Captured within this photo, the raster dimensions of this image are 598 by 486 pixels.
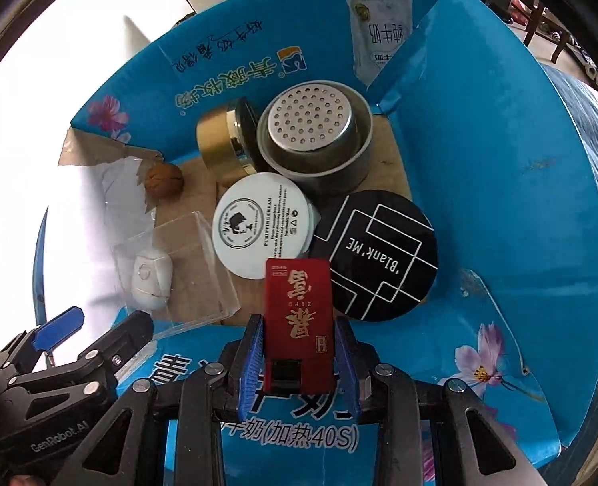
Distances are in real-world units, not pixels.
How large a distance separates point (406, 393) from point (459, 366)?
0.205ft

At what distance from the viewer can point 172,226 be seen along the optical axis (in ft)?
0.69

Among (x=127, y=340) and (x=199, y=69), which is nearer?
(x=127, y=340)

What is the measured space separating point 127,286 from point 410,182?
0.866 feet

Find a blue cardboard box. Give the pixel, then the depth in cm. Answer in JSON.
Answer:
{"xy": [500, 187], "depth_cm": 8.6}

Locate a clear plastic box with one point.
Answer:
[179, 267]

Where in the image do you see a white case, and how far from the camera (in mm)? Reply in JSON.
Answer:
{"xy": [152, 279], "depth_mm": 184}

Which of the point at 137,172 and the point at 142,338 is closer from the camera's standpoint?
the point at 142,338

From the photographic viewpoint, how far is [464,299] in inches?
4.45

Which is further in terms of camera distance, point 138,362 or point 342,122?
point 138,362

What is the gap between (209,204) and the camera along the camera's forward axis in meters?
0.20

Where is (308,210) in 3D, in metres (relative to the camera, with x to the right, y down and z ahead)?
(0.005, -0.018, 0.140)

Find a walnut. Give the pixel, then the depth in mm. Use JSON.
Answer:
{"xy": [164, 180], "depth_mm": 189}

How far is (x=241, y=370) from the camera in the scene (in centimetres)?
7.3

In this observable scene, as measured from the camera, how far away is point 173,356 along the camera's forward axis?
156mm

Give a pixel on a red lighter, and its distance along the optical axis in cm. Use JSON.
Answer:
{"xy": [299, 303], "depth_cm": 11.7}

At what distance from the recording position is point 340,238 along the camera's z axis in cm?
14.0

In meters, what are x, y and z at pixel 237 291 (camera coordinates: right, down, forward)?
(-0.049, 0.038, 0.187)

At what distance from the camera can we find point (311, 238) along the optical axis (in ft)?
0.47

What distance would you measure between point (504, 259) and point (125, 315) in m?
0.29

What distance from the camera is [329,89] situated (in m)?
0.12

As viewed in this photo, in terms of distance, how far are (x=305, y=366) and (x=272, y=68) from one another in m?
0.19

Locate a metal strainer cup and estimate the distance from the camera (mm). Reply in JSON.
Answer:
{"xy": [316, 135], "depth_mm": 121}
